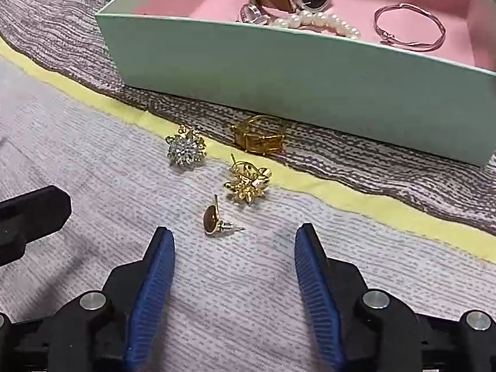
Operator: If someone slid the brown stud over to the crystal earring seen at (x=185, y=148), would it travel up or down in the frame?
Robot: Up.
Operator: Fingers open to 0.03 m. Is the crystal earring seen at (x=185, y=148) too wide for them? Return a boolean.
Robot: False
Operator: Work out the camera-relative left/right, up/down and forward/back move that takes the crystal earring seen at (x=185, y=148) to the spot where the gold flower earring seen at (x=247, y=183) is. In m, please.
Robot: Right by 0.027 m, down by 0.014 m, back by 0.011 m.
